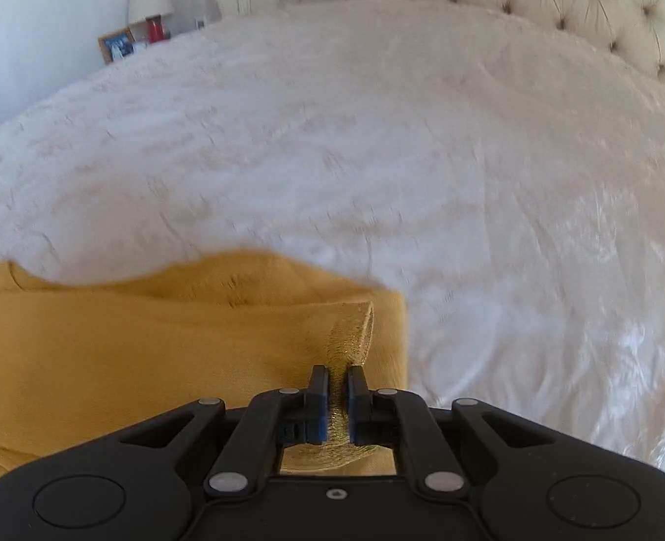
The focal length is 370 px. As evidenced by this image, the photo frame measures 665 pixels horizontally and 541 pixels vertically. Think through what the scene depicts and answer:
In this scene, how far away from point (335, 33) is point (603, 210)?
65.0 centimetres

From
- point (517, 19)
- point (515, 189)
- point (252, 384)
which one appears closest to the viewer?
point (252, 384)

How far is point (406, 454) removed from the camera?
65 millimetres

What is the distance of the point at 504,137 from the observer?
0.376 metres

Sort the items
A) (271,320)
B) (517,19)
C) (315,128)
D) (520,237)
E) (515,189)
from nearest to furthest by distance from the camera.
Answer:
(271,320)
(520,237)
(515,189)
(315,128)
(517,19)

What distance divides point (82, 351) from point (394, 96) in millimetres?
458

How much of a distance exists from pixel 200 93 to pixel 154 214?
32.6 centimetres

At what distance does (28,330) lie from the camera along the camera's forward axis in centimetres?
19.3

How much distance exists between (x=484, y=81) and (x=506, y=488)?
62.5 centimetres

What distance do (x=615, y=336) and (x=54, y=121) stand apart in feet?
2.754

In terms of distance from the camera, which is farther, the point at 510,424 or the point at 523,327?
the point at 523,327

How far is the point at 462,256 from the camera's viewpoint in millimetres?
244

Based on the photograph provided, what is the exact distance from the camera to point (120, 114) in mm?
467

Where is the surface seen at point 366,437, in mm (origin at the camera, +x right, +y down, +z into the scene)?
(10, 47, 96)

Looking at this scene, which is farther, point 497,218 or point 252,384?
point 497,218

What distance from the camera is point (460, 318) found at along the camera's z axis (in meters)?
0.207

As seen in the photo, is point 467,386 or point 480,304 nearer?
point 467,386

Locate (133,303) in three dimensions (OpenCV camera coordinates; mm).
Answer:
(-124, 19, 204)

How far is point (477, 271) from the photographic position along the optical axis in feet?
0.765

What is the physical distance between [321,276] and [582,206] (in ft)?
0.838

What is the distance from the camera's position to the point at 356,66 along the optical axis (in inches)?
22.18

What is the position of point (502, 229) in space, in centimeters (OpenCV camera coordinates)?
(13.2, -3.4, 26.2)

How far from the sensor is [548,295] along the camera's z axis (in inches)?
8.44
